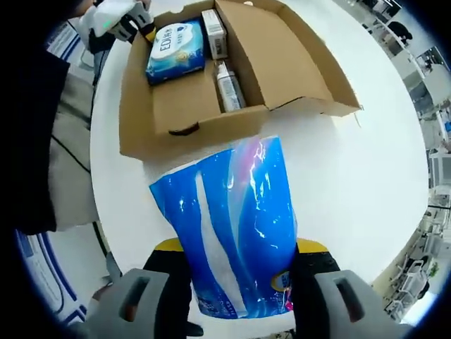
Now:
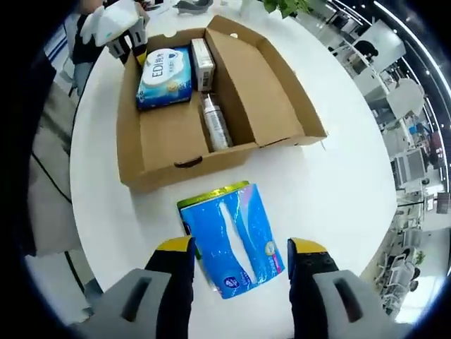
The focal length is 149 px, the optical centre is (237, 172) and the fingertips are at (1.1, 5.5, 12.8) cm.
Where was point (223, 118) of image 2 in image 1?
[237, 83]
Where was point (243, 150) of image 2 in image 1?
[249, 114]
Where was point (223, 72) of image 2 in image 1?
[233, 37]
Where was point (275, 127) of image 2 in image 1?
[291, 88]
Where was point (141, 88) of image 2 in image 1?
[150, 63]
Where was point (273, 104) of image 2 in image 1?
[295, 67]
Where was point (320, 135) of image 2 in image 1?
[352, 105]
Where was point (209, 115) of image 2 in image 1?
[221, 81]
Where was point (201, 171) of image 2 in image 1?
[208, 141]
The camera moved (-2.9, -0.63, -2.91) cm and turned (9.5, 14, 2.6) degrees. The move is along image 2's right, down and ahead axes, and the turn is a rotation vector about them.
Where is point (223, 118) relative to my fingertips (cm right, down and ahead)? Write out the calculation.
Same point in image 1: (237, 83)
Lens distortion: noticeable, but triangulation still works here
With the camera's turn undone = (237, 83) rotated by (-9.5, -14, -2.6) degrees = (198, 112)
Shift in x = 198 − 223 = -25 px
Pixels from centre = 198 − 237 = -39 px
Depth = (focal length × move right − pixels from centre × move ahead) / shift = (149 × (-2.9) − (-39) × (-2.91)) / (-25) = (-432.1 − 113.49) / (-25) = -545.59 / (-25) = 21.8 cm
Right of the camera ≈ -2.2 cm
Down from the camera ≈ -8.2 cm
From the fingertips = (right, down, depth) − fingertips = (-2.2, -8.2, 21.8) − (1.1, 5.5, 12.8) = (-3.3, -13.7, 9.0) cm
Would closing now pinch that exact spot? no
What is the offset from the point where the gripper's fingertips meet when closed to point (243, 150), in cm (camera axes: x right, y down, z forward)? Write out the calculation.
Same point in image 1: (249, 114)
Lens distortion: small
With the camera's turn undone = (249, 114) rotated by (-9.5, -14, -2.6) degrees = (211, 141)
Shift in x = 211 − 243 = -32 px
Pixels from centre = 211 − 237 = -26 px
Depth = (focal length × move right − pixels from centre × move ahead) / shift = (149 × (-2.9) − (-26) × (-2.91)) / (-32) = (-432.1 − 75.66) / (-32) = -507.76 / (-32) = 15.9 cm
Right of the camera = (x − centre x) × depth / focal length = (243 − 237) × 15.9 / 149 = 0.6 cm
Down from the camera = (y − centre y) × depth / focal length = (150 − 172) × 15.9 / 149 = -2.3 cm
From the fingertips = (right, down, depth) − fingertips = (0.6, -2.3, 15.9) − (1.1, 5.5, 12.8) = (-0.5, -7.8, 3.1) cm
Would closing now pinch that exact spot? no
